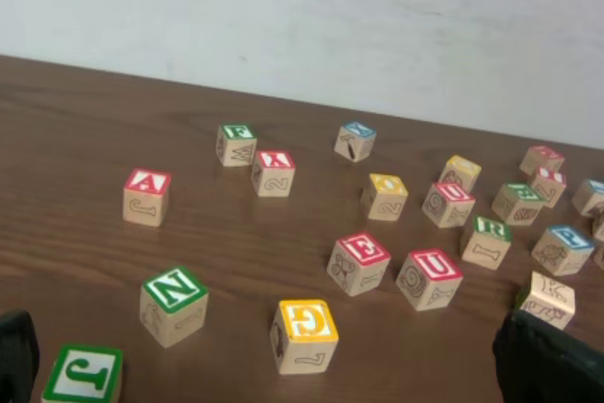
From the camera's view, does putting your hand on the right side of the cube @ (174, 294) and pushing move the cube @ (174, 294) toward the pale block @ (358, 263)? no
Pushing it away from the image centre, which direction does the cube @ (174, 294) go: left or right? left
